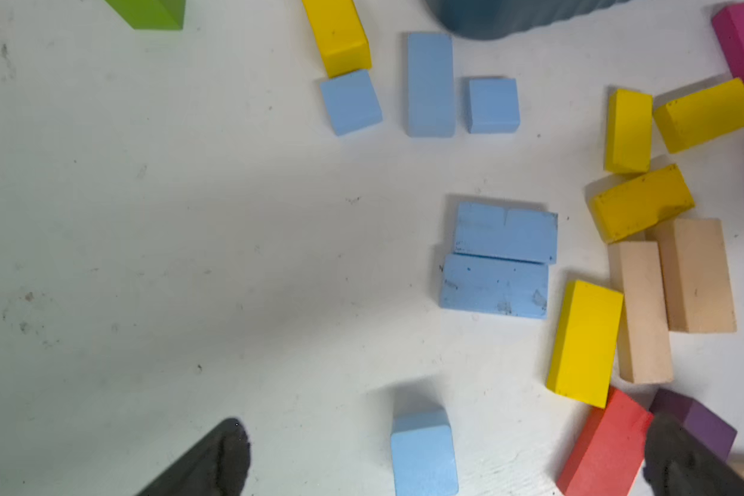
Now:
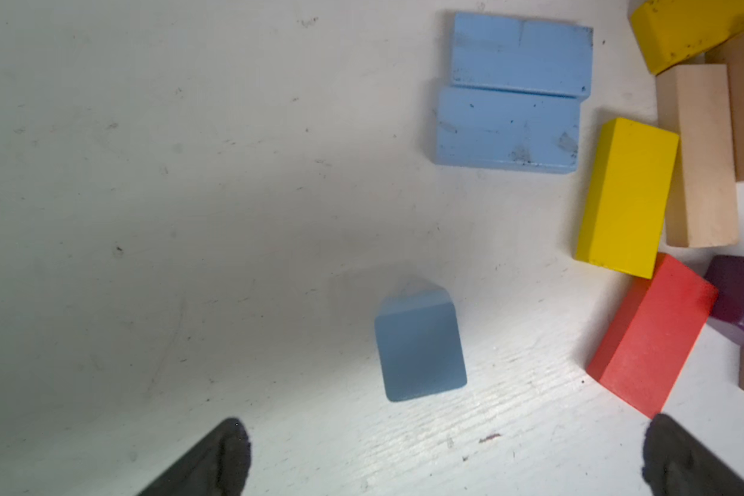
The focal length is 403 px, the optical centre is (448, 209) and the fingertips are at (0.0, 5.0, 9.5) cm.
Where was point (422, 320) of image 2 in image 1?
[426, 433]
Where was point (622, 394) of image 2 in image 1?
out of view
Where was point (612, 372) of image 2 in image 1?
[575, 486]
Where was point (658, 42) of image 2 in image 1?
[606, 223]
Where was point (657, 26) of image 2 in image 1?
[605, 212]
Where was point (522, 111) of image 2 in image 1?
[505, 274]
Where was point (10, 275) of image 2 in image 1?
[117, 384]
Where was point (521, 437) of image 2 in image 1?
out of view
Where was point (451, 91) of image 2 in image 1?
[454, 257]
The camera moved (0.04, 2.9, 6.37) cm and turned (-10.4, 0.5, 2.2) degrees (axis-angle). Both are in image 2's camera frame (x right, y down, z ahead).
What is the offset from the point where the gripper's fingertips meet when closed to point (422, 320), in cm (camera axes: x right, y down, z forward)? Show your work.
Match in image 1: (426, 433)
Lens distortion: small, but non-square pixels can throw off triangulation
Depth by eye ≈ 14.6 cm
Right of the camera ≈ -0.9 cm
Down from the camera ≈ 3.7 cm
Offset = (right, down, depth) − fingertips = (-0.9, 3.7, 14.6) − (0.0, 5.0, 9.5) = (-0.9, -1.3, 5.1) cm
Between the fingers? no
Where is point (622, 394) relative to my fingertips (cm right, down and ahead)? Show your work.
Match in image 1: out of view, so can't triangulate
Depth by eye ≈ 16.8 cm
Right of the camera ≈ 7.3 cm
Down from the camera ≈ 7.2 cm
Offset = (right, down, depth) − fingertips = (7.3, 7.2, 16.8) − (0.0, 5.0, 9.5) = (7.3, 2.2, 7.3) cm
Between the fingers? no
